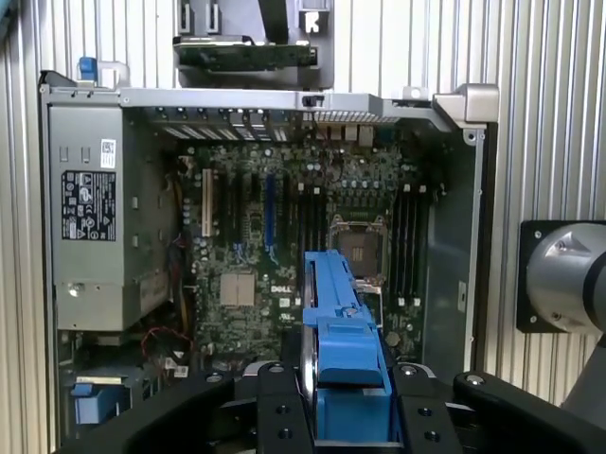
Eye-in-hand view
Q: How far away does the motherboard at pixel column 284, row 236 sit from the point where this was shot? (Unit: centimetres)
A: 48.6
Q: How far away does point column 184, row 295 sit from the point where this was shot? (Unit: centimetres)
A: 42.5
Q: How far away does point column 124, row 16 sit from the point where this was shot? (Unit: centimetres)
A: 48.9
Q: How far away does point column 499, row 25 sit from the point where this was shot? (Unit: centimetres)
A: 49.4
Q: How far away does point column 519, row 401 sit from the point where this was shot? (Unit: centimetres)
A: 9.1
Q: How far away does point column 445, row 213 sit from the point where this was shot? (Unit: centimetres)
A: 43.8
